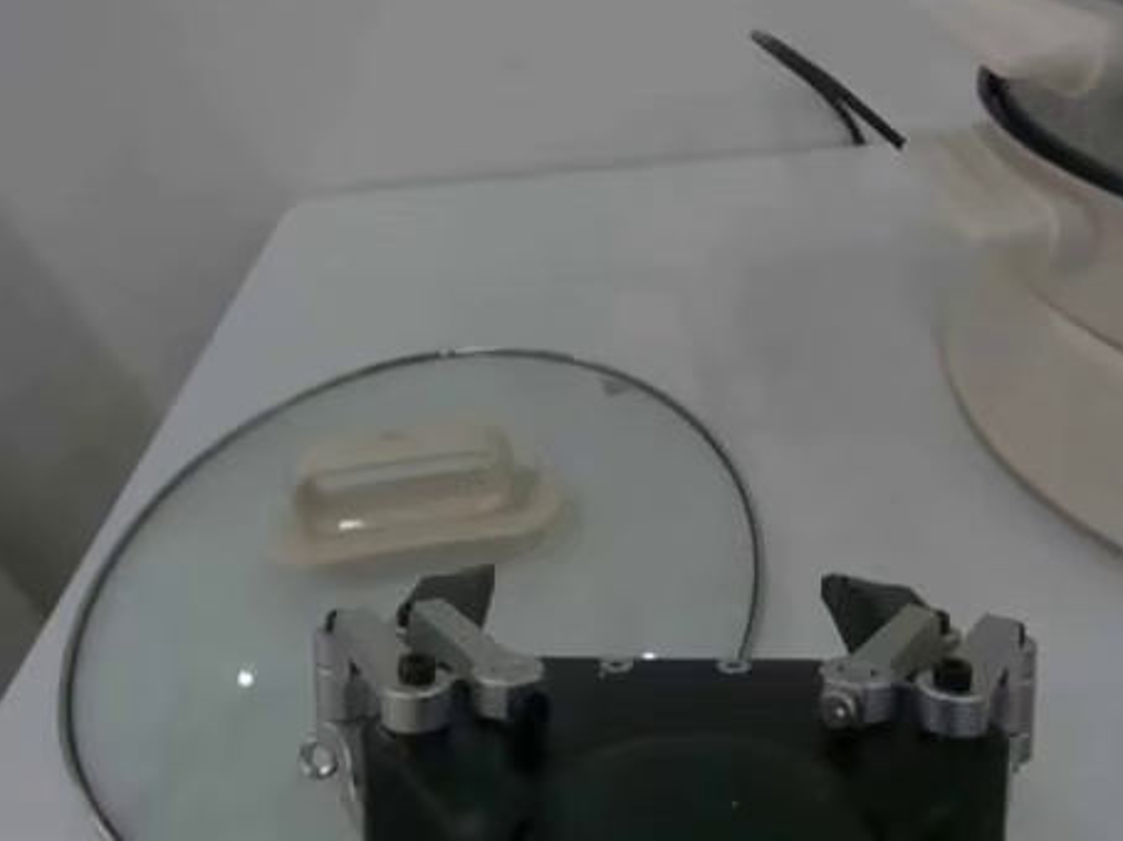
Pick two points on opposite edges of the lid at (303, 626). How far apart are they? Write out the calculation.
True size ≈ 28.6 cm
Opposite edges: (63, 740), (709, 436)
Size in pixels = √((709 − 63)² + (740 − 436)²) = 714 px
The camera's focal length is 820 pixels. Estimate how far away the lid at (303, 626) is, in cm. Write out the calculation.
Distance = focal length × true size / size in pixels = 820 × 28.6 / 714 = 32.8 cm
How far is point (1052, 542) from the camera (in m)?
0.339
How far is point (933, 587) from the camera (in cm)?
32.7
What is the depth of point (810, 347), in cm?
45.1
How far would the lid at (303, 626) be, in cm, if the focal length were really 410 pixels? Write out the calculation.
Distance = focal length × true size / size in pixels = 410 × 28.6 / 714 = 16.4 cm
